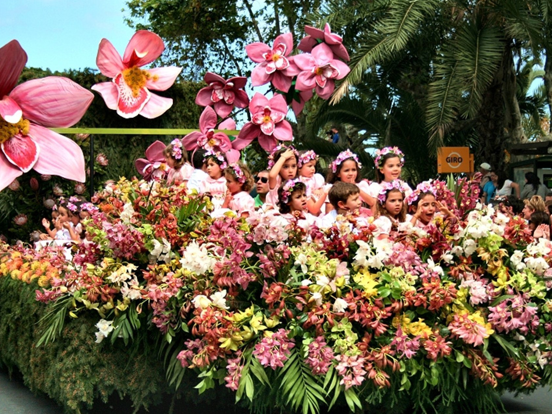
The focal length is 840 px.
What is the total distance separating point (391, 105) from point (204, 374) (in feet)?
43.5

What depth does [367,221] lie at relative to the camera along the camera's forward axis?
5676 mm

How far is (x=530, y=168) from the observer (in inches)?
684

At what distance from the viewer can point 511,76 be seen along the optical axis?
647 inches

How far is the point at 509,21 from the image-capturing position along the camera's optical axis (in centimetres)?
1329

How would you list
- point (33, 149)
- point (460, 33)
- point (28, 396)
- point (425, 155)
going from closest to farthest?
point (33, 149) < point (28, 396) < point (460, 33) < point (425, 155)

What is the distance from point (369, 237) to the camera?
5.51m

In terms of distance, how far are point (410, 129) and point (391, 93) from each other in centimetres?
99

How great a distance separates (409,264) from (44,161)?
2.36 meters

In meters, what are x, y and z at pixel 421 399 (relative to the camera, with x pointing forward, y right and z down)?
(5.49, 0.96, 1.26)

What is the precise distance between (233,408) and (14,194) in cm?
551

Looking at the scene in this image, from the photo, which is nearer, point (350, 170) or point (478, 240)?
point (478, 240)

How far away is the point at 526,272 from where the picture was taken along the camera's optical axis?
18.2 ft

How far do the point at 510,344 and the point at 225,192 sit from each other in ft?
10.2

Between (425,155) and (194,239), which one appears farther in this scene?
(425,155)

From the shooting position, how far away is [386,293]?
5.22 meters

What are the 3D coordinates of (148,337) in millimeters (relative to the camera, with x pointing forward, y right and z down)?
(5739, -875, 891)

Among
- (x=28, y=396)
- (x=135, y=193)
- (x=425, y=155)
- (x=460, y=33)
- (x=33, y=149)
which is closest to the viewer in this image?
(x=33, y=149)

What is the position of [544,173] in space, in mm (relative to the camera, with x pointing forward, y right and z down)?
(16646, 5365, -663)

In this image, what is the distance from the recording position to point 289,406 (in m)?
5.57

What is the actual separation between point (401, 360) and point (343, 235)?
89 cm

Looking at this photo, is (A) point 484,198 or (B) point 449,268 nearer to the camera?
(B) point 449,268

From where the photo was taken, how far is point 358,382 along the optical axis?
4955 mm
